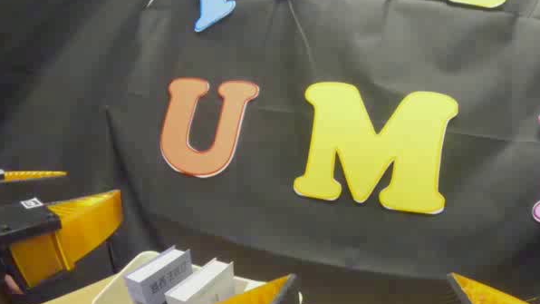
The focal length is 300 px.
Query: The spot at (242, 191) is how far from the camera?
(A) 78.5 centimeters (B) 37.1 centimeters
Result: (A) 78.5 centimeters
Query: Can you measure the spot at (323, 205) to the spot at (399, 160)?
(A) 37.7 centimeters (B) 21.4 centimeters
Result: (B) 21.4 centimeters
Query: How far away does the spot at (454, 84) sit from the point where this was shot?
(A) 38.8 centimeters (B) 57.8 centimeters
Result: (B) 57.8 centimeters
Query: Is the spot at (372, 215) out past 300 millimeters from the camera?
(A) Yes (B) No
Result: (A) Yes
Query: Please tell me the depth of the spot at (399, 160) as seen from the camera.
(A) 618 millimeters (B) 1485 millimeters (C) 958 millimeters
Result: (A) 618 millimeters
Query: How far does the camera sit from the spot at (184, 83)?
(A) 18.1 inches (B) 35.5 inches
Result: (B) 35.5 inches
